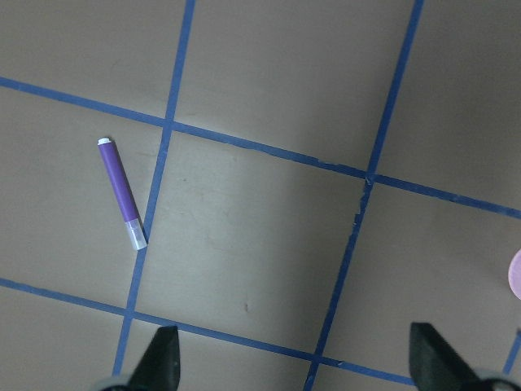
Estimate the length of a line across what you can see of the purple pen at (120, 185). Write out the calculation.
Actual size: about 13.4 cm
Endpoints: (103, 137), (142, 247)
Apparent size = sqrt((142 - 103)^2 + (247 - 137)^2) = 117 px
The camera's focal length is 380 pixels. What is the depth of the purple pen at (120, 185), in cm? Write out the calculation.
Distance from the camera = focal length * actual size / apparent size = 380 * 13.4 / 117 = 43.5 cm
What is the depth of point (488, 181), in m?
0.444
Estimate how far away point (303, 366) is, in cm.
48.4
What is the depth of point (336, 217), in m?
0.451
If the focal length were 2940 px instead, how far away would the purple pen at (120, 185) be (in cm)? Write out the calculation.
Distance from the camera = focal length * actual size / apparent size = 2940 * 13.4 / 117 = 336.7 cm
